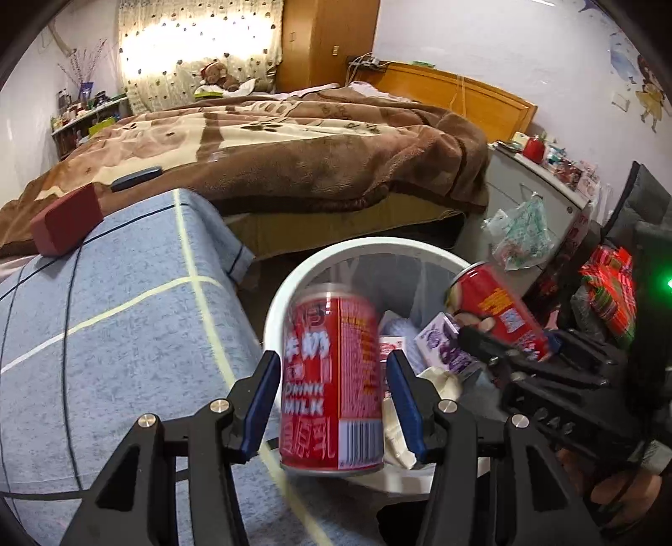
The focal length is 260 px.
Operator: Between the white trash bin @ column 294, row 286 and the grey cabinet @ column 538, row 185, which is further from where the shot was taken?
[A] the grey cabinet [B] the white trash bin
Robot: A
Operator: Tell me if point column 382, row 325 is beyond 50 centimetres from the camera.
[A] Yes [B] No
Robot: B
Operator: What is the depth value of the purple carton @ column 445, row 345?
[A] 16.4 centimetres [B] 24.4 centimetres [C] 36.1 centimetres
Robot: B
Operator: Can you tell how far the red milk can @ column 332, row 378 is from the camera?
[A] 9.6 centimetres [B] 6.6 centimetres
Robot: A
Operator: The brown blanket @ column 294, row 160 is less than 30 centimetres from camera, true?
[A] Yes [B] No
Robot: B
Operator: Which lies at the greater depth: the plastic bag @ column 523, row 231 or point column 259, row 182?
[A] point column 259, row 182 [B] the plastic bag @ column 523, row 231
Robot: B
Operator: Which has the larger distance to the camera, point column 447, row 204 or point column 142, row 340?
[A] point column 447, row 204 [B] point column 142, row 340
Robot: A
